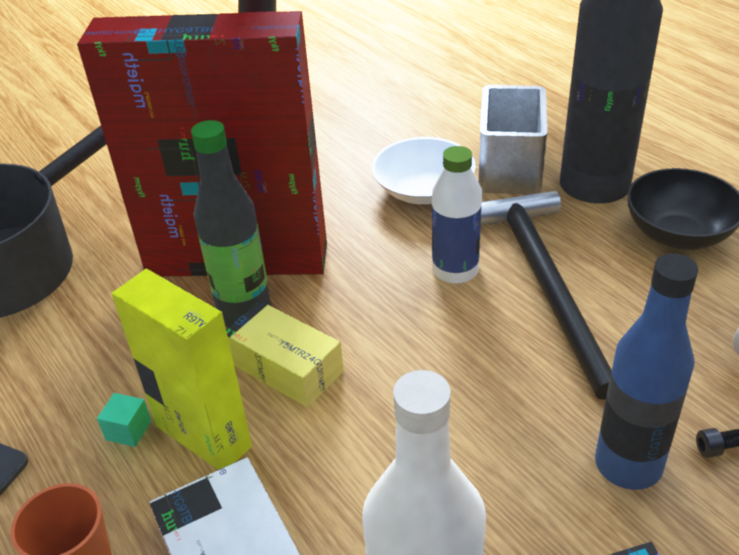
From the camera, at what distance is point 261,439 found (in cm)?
81.7

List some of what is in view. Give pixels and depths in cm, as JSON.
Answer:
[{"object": "cube", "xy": [124, 419], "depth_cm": 80.2}, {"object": "bowl", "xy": [412, 168], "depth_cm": 112.5}]

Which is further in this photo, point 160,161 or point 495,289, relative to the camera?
point 495,289

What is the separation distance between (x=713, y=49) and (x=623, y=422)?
0.846 metres

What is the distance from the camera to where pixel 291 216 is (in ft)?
3.064

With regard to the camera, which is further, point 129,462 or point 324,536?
point 129,462

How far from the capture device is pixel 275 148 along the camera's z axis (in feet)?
2.877

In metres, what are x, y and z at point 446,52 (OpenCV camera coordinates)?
(0.121, -0.357, 1.373)

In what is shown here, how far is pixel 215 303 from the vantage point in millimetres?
920

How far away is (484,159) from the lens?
41.63 inches

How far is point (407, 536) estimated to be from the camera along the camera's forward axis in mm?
500

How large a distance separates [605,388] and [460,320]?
0.173m

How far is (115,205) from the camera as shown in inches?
43.68

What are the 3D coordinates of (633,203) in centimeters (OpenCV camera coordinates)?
(31.0, -8.6, 101.6)

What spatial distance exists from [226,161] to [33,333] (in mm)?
313

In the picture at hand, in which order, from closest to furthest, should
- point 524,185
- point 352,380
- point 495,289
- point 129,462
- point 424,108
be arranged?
point 129,462
point 352,380
point 495,289
point 524,185
point 424,108

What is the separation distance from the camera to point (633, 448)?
71.9 cm

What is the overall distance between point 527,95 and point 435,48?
314 mm
